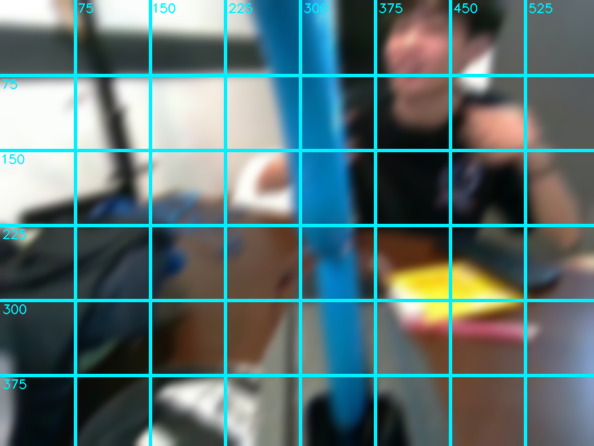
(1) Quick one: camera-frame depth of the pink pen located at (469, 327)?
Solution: Close to 38.9 cm.
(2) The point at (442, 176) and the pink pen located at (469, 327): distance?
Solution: I get 43.7 cm.
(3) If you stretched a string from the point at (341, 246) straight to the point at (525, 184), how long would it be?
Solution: It comes to 75.4 cm.
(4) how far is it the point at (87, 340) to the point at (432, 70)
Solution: It's about 63.6 cm.
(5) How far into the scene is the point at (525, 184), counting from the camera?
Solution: I'd say 68.6 cm.
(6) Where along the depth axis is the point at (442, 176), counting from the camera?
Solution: That's 76.0 cm.
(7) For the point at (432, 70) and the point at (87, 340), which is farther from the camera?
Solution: The point at (432, 70) is more distant.
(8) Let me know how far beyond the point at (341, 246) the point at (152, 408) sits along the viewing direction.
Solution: by 22.5 cm
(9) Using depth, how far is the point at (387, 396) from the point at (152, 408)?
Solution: Best guess: 27.7 cm.
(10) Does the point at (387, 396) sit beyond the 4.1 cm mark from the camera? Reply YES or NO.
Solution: YES
